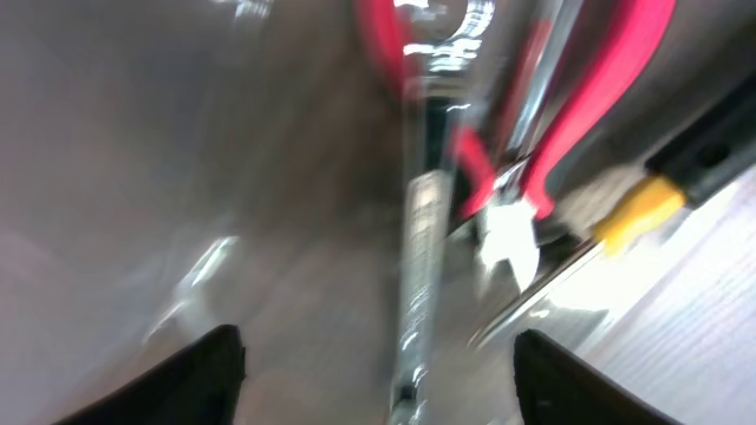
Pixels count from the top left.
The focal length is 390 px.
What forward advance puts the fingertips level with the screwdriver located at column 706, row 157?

About 1.0 inches along the axis.

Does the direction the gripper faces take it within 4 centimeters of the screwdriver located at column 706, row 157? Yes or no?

no

